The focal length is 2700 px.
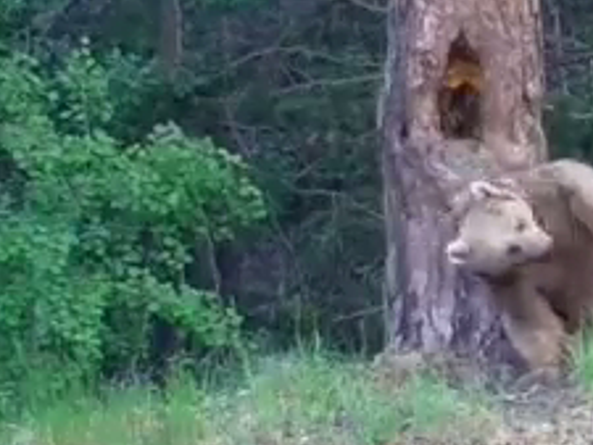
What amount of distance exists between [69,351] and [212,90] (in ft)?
16.5

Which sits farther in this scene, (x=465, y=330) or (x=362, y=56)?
(x=362, y=56)

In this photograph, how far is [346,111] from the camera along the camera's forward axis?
19155mm

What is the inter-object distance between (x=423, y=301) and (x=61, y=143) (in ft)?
11.5

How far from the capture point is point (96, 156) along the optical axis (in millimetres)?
15321

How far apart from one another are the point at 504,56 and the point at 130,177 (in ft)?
11.5

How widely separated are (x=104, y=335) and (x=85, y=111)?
139 centimetres

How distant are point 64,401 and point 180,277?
12.2 ft

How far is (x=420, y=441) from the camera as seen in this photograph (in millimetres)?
10328

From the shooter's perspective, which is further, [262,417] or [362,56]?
[362,56]

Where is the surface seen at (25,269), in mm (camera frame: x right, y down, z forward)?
(-1434, 253, 14512)

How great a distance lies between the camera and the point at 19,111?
1497 centimetres

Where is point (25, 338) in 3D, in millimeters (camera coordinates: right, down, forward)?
(-1435, 617, 14511)

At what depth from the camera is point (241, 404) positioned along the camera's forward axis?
11096mm

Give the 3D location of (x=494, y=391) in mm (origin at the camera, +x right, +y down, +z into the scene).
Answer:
(820, 703, 11209)

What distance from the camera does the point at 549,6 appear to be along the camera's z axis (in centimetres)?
1858

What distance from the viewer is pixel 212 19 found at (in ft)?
63.9

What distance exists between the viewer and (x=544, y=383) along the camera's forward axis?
1107 cm

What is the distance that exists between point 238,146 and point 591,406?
8.96 meters

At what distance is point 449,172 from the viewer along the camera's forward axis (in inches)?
478
